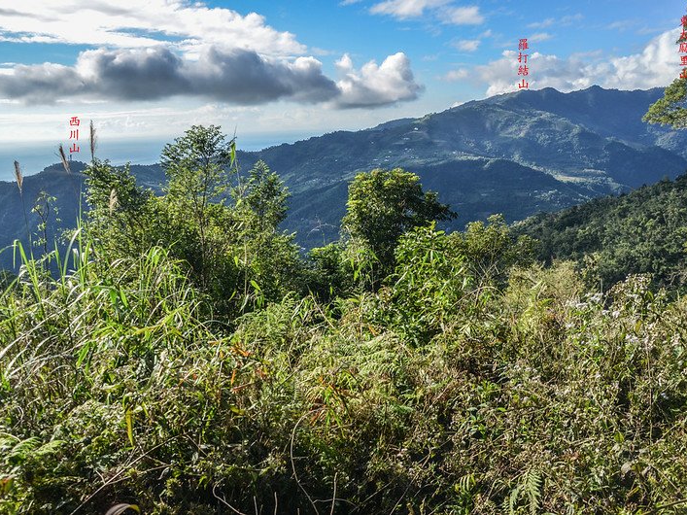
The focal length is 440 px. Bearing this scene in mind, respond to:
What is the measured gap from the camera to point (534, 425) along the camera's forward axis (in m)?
2.41

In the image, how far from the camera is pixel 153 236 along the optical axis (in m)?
17.1

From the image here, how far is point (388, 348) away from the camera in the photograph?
328 centimetres

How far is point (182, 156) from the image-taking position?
18948 millimetres

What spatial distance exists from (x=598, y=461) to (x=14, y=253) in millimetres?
3511

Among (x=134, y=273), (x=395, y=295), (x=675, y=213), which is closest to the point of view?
(x=134, y=273)

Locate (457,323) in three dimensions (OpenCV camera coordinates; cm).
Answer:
(83, 48, 325)

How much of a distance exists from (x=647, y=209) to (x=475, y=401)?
79.8 m

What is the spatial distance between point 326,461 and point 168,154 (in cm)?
1933

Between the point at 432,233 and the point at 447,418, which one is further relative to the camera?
the point at 432,233

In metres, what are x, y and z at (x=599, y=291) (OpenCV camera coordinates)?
(2.26, 0.30, 3.96)

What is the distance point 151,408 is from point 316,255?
22.9 meters

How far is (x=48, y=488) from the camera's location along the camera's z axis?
168cm

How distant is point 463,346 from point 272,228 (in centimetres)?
2067

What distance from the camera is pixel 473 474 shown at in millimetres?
2235

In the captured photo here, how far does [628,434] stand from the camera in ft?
8.05

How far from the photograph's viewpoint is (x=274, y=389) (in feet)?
7.66

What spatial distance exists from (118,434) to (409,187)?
83.5 ft

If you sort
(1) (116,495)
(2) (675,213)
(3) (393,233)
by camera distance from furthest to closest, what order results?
(2) (675,213)
(3) (393,233)
(1) (116,495)

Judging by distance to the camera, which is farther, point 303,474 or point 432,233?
point 432,233

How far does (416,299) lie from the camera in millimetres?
3956

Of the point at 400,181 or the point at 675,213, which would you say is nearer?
the point at 400,181

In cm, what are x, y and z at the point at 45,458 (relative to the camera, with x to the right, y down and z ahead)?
(-117, 78, 172)
